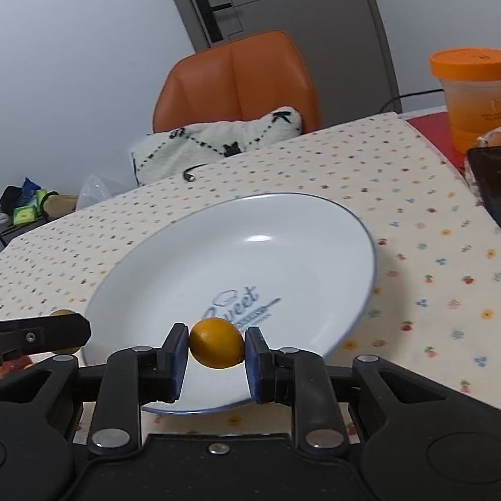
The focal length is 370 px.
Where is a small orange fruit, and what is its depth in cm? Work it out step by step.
Location: (215, 341)
Endpoints: (216, 318), (216, 368)
Apparent span = 368 - 318 = 50 px
Actual span: about 1.9 cm
Depth = focal length * actual span / apparent span = 370 * 1.9 / 50 = 14.1 cm
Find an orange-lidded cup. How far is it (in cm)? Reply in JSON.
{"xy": [475, 76], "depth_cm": 25.6}
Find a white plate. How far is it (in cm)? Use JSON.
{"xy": [285, 263], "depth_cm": 27.2}
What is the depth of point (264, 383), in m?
0.10
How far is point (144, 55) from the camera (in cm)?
153.2
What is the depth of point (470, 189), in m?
0.25
